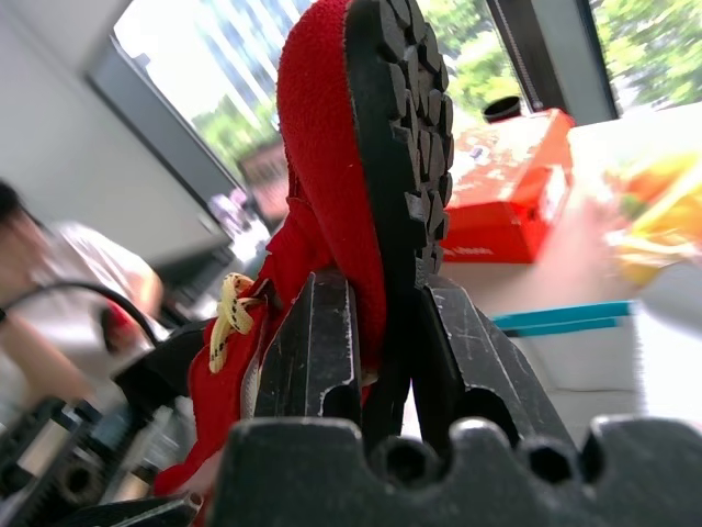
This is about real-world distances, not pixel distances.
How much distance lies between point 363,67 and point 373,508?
66mm

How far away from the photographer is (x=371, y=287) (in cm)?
7.8

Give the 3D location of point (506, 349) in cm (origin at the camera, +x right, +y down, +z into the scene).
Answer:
(2.6, 1.4, 7.0)

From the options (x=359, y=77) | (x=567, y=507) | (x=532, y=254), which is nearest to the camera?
(x=567, y=507)

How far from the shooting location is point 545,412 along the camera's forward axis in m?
0.062

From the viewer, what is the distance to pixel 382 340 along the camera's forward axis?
8.1cm

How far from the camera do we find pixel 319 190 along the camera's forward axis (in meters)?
0.079

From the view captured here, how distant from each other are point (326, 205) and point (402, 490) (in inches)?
1.87

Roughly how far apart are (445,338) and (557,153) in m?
0.518

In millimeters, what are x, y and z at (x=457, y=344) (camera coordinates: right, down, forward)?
(18, 13, 69)

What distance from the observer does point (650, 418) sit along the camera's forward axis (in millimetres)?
61

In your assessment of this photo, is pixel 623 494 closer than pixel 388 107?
Yes

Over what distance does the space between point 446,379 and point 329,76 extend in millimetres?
54

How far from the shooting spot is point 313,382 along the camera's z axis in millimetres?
61

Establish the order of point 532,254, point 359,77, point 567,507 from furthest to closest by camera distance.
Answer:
point 532,254 > point 359,77 > point 567,507

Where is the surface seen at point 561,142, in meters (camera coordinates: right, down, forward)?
(0.261, -0.146, 0.521)

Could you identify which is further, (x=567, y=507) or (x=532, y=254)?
(x=532, y=254)

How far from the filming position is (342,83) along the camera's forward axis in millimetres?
74

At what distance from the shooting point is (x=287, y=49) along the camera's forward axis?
8.1cm

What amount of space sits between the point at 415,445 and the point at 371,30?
2.66 inches

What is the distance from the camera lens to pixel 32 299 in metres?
0.493

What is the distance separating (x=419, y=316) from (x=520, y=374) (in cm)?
2.0
